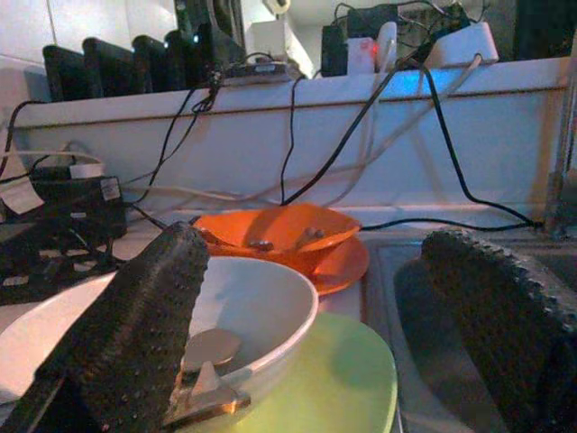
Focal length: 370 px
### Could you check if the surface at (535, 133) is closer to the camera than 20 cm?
nope

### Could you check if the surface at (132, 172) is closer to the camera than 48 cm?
nope

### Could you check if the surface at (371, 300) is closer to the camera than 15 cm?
nope

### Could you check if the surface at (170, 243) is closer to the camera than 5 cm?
nope

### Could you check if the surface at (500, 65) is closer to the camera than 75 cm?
yep

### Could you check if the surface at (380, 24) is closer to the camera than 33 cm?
nope

